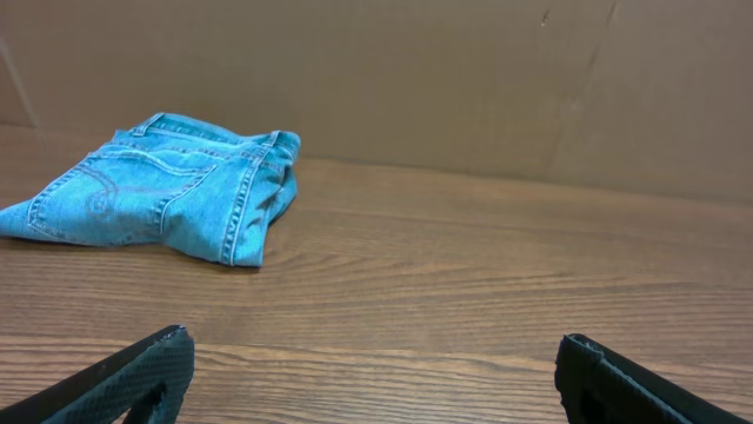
measured fingertip distance to the light blue garment at x=184, y=186: 35.0 centimetres
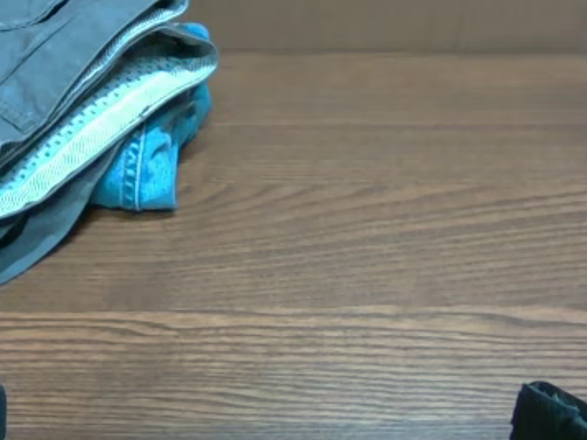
measured fingertip distance to the blue fabric at x=137, y=185: 28.5 centimetres
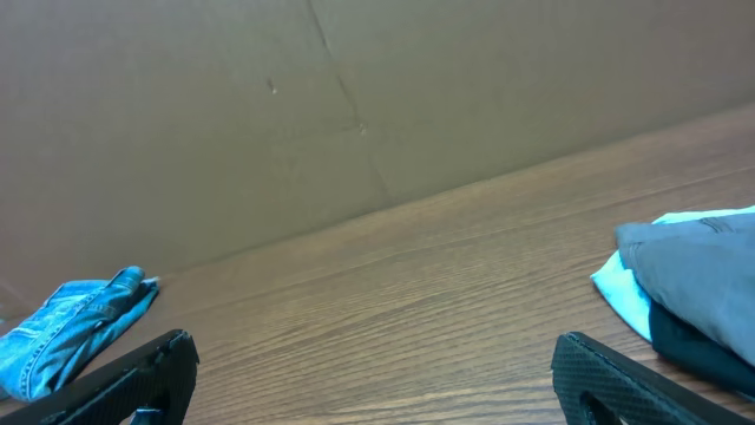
measured fingertip distance to the light blue garment at x=628, y=299: 29.0 centimetres
